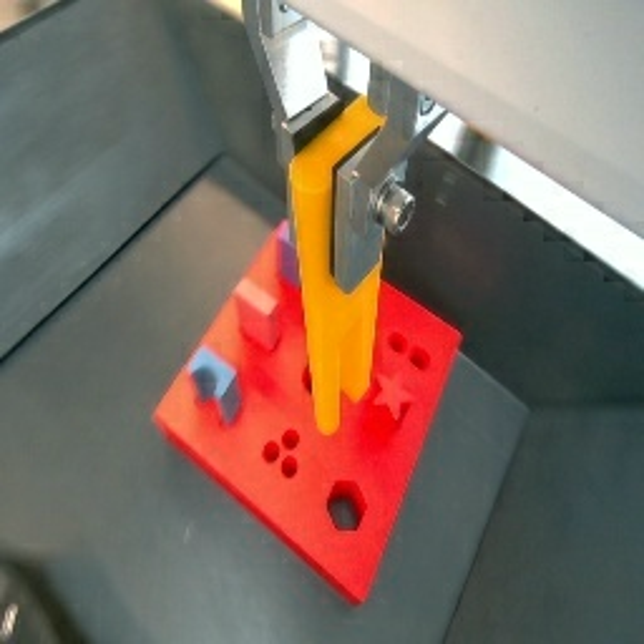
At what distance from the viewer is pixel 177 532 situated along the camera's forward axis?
1.246 feet

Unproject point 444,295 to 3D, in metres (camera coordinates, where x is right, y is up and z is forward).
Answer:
(0.152, 0.023, 0.461)

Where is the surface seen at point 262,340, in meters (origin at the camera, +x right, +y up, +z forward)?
(-0.052, -0.014, 0.398)

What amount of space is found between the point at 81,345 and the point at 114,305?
1.99 inches

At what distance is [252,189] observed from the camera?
1.845 ft

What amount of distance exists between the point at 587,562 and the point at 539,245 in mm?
211

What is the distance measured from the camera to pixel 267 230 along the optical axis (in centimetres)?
53.5

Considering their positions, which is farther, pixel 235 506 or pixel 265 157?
pixel 265 157

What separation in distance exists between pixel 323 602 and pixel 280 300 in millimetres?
229

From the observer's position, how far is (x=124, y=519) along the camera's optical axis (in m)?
0.382

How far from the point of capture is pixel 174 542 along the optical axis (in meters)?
0.376

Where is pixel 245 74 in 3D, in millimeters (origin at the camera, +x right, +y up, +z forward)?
(-89, 238, 500)

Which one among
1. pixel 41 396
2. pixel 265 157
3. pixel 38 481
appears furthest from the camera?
pixel 265 157

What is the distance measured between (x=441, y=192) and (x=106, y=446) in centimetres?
40.7

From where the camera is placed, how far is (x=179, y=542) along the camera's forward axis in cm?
37.7

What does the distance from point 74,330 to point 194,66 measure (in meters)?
0.315

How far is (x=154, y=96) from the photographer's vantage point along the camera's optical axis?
53.4cm

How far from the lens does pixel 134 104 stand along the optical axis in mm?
519

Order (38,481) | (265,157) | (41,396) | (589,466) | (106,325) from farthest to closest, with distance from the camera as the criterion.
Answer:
(265,157), (106,325), (41,396), (38,481), (589,466)

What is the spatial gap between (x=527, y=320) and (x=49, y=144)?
1.852 feet

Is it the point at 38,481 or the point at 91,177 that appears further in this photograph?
the point at 91,177

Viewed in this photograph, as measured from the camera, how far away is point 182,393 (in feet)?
1.259

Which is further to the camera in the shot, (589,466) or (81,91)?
(81,91)
